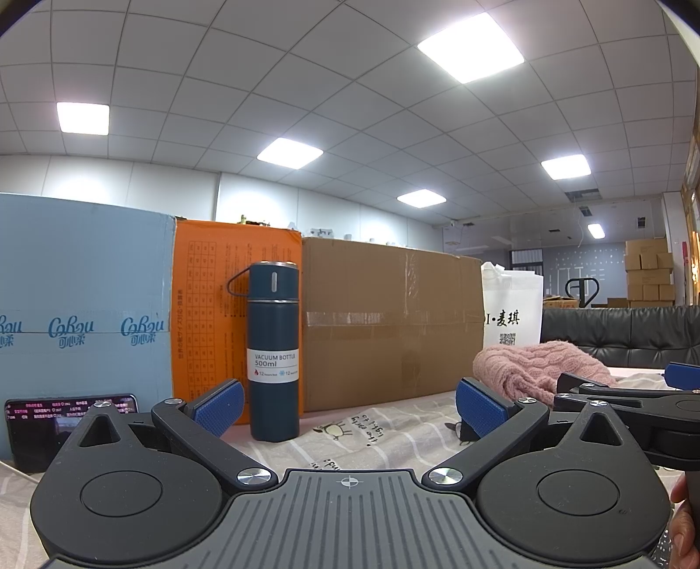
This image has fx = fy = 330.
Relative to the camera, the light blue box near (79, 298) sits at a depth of twenty-five centimetres.
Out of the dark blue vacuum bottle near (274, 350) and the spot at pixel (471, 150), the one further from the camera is the spot at pixel (471, 150).
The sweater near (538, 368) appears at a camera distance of thirty-seven centimetres.
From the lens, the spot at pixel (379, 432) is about thirty-nine centimetres away.
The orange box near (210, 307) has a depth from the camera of forty-one centimetres.
